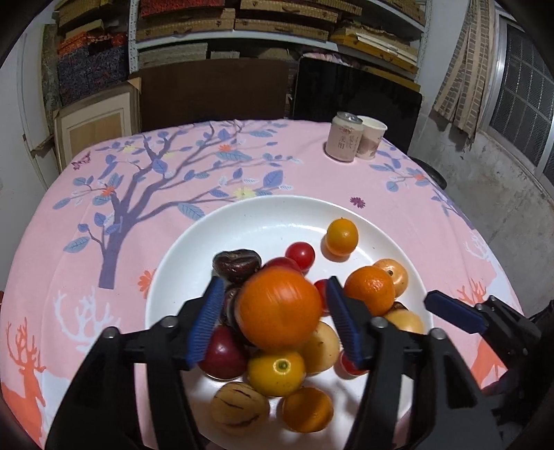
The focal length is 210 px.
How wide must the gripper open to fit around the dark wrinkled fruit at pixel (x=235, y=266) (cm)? 3.9 cm
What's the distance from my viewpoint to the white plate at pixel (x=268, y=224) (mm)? 235 mm
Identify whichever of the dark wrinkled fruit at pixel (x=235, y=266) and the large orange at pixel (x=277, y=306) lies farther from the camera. the dark wrinkled fruit
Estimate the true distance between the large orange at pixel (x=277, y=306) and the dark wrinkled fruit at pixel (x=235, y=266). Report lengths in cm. 7.6 cm
